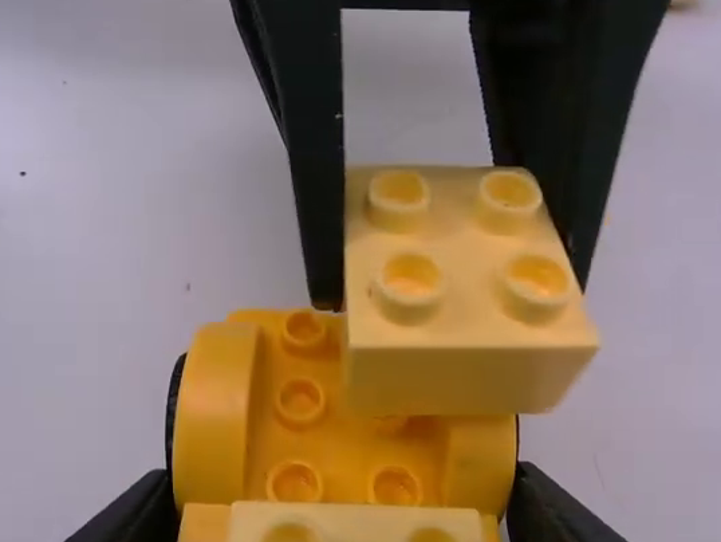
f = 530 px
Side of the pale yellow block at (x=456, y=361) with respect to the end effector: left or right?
right
